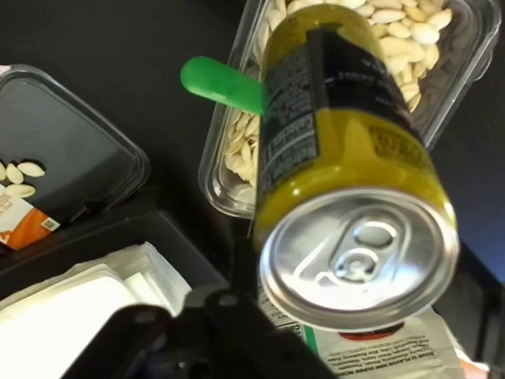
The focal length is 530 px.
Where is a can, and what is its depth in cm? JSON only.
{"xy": [357, 137], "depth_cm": 14.0}
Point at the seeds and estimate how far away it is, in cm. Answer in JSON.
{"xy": [414, 28], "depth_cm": 31.3}
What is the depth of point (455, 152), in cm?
42.5
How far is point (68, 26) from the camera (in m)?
0.34
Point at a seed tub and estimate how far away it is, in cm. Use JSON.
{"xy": [464, 61], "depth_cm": 30.7}
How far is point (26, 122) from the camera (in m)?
0.38
